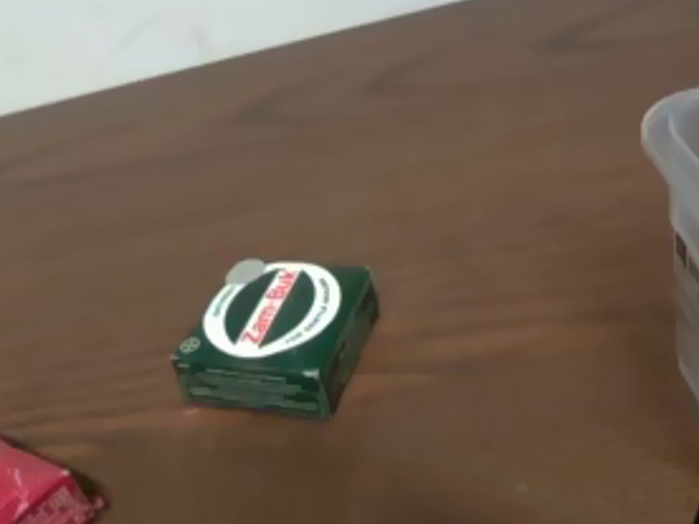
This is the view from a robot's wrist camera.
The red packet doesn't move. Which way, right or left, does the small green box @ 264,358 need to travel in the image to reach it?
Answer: left
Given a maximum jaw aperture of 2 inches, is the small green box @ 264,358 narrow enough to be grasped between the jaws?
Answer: no
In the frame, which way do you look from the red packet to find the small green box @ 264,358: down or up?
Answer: up
